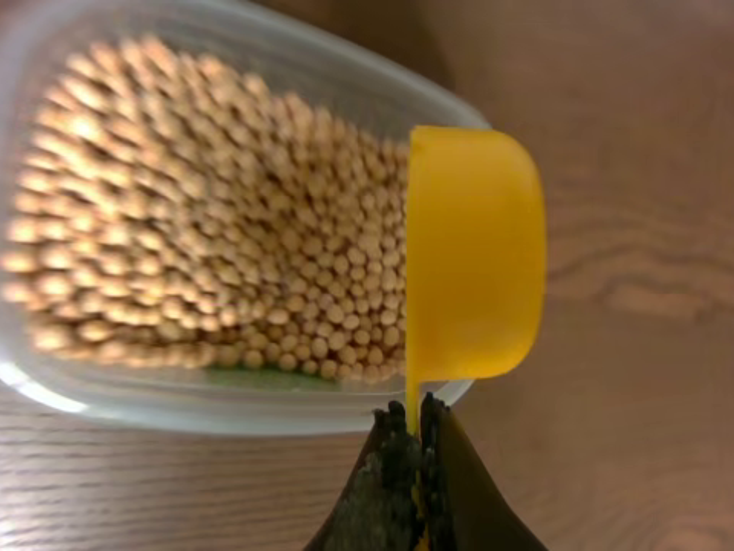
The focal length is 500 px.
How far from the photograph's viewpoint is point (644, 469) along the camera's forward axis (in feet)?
1.13

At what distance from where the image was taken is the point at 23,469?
0.622ft

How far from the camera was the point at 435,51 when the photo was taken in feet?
0.82

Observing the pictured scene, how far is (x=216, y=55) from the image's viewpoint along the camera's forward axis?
150mm

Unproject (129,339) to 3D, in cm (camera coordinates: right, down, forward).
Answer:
(-6.9, 1.8, 14.8)

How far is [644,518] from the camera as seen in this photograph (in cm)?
34.9

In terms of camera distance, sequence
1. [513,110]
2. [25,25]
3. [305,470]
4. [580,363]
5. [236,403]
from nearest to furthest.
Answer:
[25,25] → [236,403] → [305,470] → [513,110] → [580,363]

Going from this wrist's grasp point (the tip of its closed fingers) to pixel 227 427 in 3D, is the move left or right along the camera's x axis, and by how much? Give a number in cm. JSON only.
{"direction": "left", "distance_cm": 4.8}

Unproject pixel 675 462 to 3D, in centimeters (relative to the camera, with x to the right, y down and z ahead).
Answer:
(23.6, 14.4, 36.2)

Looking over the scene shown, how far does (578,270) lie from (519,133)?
9.4 centimetres

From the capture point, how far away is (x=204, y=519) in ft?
0.71

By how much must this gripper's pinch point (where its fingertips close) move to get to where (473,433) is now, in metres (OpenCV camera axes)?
(0.054, 0.055, 0.182)

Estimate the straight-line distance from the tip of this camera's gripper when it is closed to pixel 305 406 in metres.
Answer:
0.07

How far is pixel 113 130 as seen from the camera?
138 millimetres

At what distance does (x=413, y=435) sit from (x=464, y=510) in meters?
0.02

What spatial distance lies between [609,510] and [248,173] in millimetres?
330

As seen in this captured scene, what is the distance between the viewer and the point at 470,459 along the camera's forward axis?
0.07m

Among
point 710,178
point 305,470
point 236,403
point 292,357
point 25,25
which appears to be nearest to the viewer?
point 25,25

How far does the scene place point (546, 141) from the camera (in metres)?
0.28

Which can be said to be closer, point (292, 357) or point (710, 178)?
point (292, 357)

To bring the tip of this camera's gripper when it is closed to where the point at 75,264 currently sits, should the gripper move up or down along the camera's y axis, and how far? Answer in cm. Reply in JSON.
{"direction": "up", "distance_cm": 3.7}

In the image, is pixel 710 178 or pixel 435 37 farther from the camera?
pixel 710 178

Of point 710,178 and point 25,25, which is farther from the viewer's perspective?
point 710,178

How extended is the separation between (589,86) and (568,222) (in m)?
0.09

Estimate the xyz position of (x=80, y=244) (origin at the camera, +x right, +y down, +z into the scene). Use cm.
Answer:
(-7.6, -0.8, 13.6)

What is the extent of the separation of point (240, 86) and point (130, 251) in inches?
2.39

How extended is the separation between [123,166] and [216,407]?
7.3 cm
